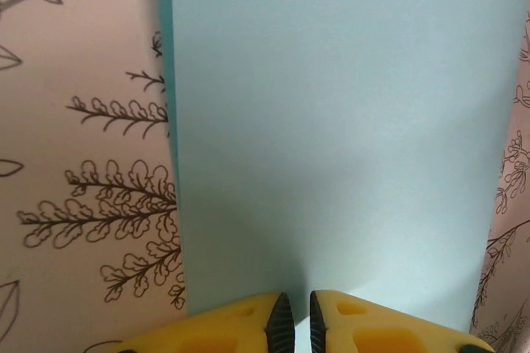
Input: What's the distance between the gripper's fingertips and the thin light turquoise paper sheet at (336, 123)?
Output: 4.5 centimeters
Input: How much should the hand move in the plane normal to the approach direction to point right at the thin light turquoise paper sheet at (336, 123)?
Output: right: 0.9 centimeters, up: 4.0 centimeters
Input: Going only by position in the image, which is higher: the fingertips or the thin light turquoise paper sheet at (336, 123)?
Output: the thin light turquoise paper sheet at (336, 123)
